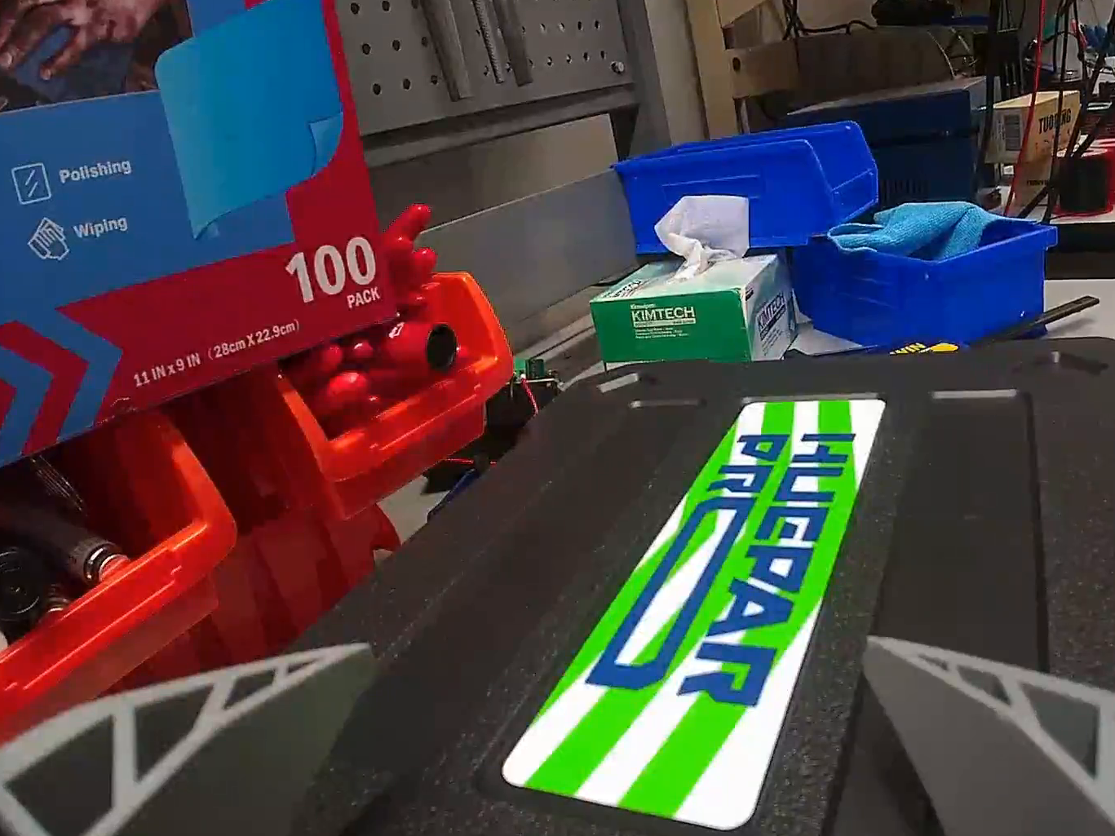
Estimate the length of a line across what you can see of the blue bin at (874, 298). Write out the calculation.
Actual span ≈ 18.2 cm
Edges: (798, 302), (1044, 274)
Span in pixels = √((1044 - 798)² + (302 - 274)²) = 248 px
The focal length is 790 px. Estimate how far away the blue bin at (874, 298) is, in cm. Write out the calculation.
Distance from the camera = focal length · actual span / span in pixels = 790 · 18.2 / 248 = 58.0 cm
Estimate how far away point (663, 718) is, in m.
0.125
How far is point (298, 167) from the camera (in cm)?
25.4
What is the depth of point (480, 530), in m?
0.196
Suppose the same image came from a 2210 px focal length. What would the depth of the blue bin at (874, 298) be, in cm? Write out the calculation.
Distance from the camera = focal length · actual span / span in pixels = 2210 · 18.2 / 248 = 162.2 cm
